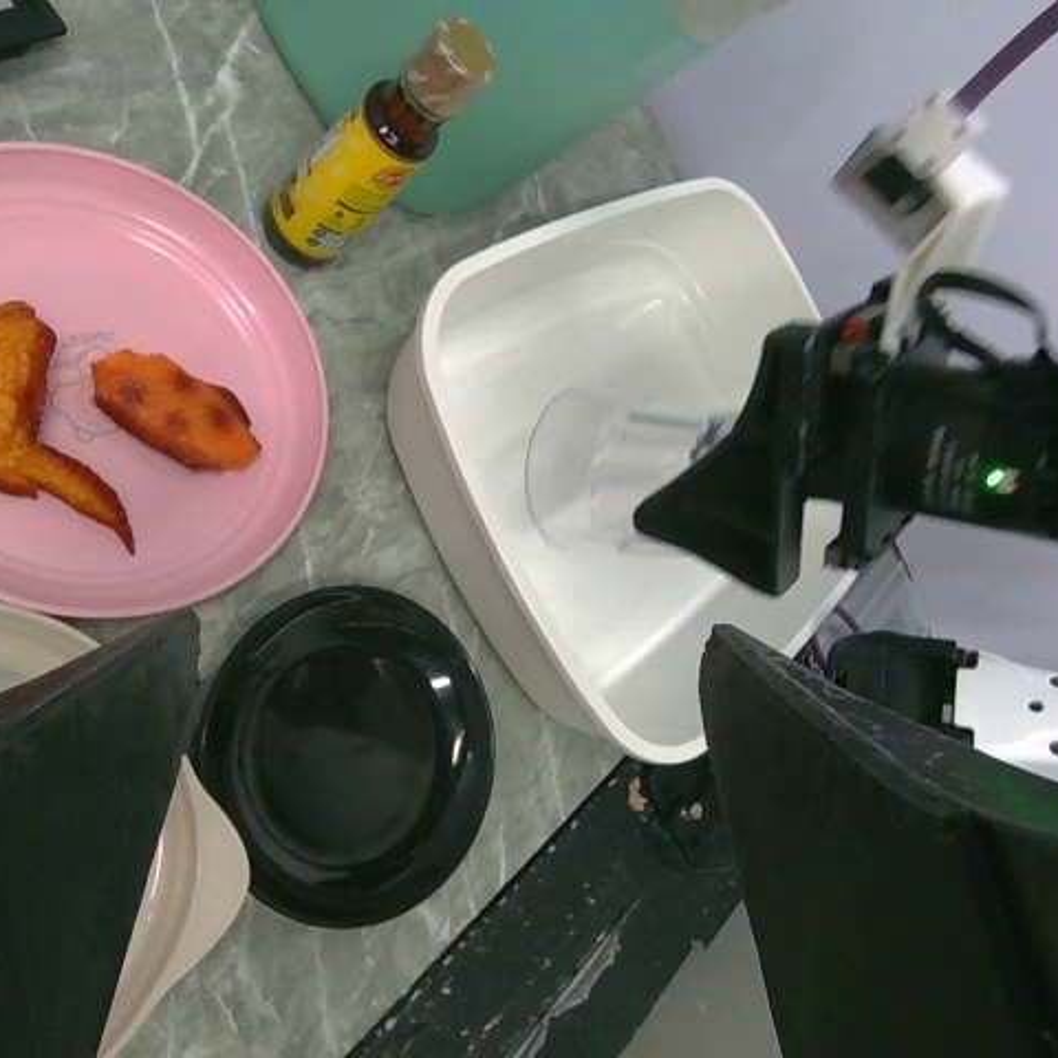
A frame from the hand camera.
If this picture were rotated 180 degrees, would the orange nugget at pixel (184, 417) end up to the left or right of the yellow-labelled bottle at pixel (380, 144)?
Right

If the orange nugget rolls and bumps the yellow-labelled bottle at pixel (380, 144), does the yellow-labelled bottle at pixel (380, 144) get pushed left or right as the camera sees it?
Right

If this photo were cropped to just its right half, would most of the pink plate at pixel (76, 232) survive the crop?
No

